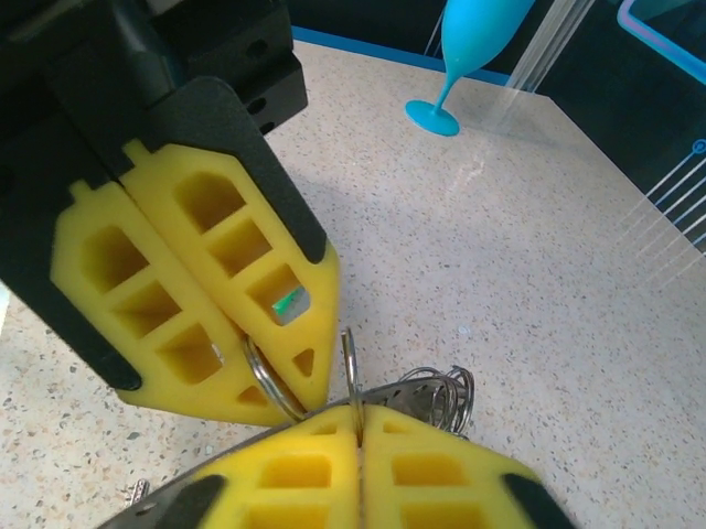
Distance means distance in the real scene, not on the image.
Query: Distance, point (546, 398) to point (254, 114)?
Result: 28.0cm
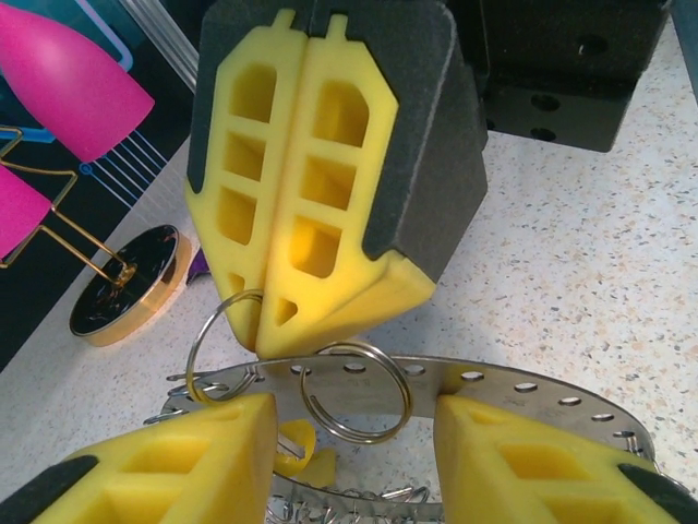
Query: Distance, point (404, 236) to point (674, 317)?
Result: 18.8cm
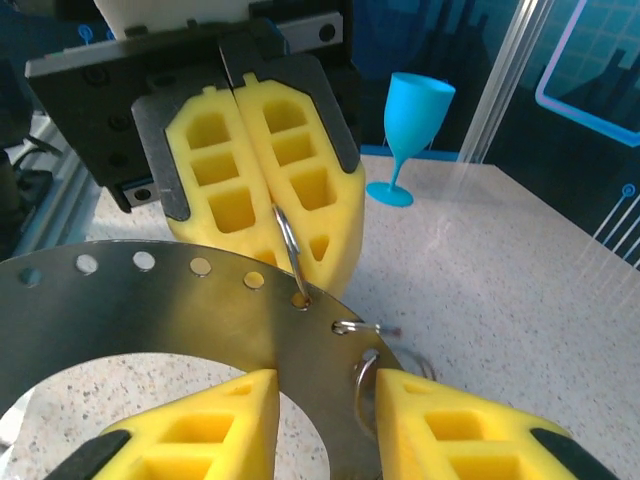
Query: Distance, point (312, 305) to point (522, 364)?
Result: 34.0cm
